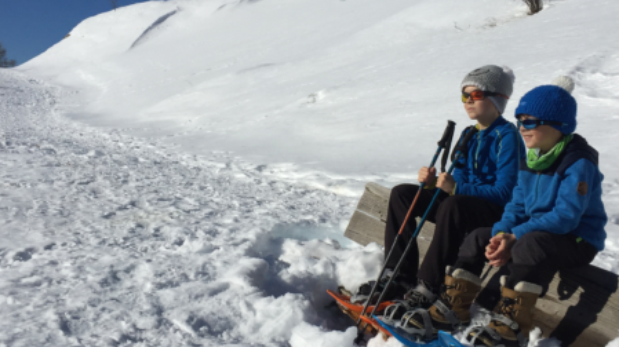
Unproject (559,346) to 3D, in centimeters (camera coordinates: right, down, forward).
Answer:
(130, 90, 263)

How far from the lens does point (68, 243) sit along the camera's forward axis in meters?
4.15

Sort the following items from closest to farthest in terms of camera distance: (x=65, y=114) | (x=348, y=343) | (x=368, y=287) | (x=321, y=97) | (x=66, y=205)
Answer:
1. (x=348, y=343)
2. (x=368, y=287)
3. (x=66, y=205)
4. (x=321, y=97)
5. (x=65, y=114)

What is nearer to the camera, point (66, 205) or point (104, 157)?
point (66, 205)

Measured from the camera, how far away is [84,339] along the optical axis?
2.62 meters

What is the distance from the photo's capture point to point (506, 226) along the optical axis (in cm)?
276

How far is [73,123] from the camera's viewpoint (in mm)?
16133

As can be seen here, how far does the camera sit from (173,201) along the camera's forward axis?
5719 millimetres

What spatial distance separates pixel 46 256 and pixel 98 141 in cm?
827

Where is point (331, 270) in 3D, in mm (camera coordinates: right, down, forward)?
(161, 695, 3649)

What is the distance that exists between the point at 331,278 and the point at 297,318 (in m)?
0.74

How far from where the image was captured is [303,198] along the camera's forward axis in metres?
6.10

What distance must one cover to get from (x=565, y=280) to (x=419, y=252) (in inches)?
43.9

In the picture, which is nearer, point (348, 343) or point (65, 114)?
point (348, 343)

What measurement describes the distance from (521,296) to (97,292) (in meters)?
2.46

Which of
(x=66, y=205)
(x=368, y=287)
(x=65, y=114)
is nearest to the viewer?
(x=368, y=287)

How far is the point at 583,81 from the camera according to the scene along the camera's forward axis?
8455 millimetres

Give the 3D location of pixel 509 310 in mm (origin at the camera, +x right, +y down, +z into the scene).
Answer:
(1012, 693, 2546)

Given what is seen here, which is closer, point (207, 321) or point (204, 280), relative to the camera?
point (207, 321)

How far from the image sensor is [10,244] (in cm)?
405

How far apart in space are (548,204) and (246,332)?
5.72 ft

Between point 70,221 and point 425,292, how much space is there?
3452 millimetres

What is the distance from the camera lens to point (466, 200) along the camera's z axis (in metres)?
2.96
